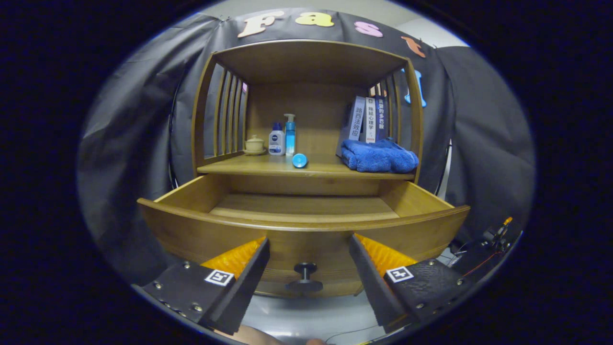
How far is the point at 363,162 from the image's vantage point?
324 mm

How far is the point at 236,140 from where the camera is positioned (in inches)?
21.49

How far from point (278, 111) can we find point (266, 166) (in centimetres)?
39.2

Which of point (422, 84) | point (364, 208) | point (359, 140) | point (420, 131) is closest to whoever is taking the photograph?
point (420, 131)

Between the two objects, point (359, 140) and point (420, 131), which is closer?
point (420, 131)

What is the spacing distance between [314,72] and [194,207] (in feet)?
2.086

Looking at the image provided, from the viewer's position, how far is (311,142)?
670 mm

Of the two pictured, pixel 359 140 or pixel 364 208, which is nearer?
pixel 364 208

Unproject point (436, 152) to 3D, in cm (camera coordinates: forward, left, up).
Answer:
(71.2, -76.5, 18.8)

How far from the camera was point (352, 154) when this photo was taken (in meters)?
0.352

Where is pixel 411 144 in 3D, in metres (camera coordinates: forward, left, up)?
(0.339, -0.263, 0.102)

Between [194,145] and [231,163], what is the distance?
0.123m

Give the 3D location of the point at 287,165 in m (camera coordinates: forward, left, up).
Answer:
(0.394, 0.058, 0.041)

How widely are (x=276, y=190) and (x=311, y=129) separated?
0.354 metres

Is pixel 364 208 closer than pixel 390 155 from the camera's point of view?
No

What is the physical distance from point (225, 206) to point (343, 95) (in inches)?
26.90

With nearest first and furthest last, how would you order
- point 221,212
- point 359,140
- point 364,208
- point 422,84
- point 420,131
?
point 420,131 → point 221,212 → point 364,208 → point 359,140 → point 422,84

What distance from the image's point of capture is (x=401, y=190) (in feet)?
1.192

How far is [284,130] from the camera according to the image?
64.1 centimetres

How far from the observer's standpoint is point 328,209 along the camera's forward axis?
1.335 feet

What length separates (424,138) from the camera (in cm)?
67.5

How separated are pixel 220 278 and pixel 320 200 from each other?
40.4cm

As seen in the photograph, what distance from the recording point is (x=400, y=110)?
14.84 inches
